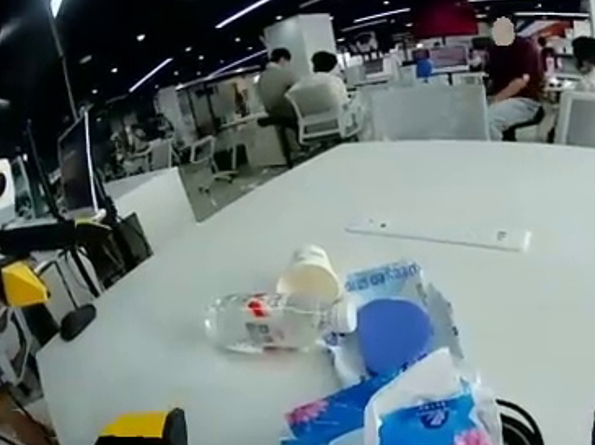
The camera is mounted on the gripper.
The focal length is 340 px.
Q: what's the real distance the plastic bag located at <440, 312> to the blue tissue pack located at <388, 439>
Reply in plain English.
A: Around 17.6 centimeters, point to point.
Q: Tell me the distance from the viewpoint to the pale cup located at <312, 274>. Reply in plain English.
A: 39.8 centimeters from the camera.
Q: Could you estimate how far the white strip located at <439, 233> is from the camera? Reply in plain English.
A: Close to 50.4 centimeters.
Q: I'm trying to figure out how much farther back the plastic bag located at <440, 312> is than the blue tissue pack located at <388, 439>. Any idea? Reply in plain English.
A: The gap is 14.0 centimeters.
Q: So how far away from us is the surface at <546, 211> in this picture? Reply in plain English.
A: Roughly 47.5 centimeters from the viewpoint.
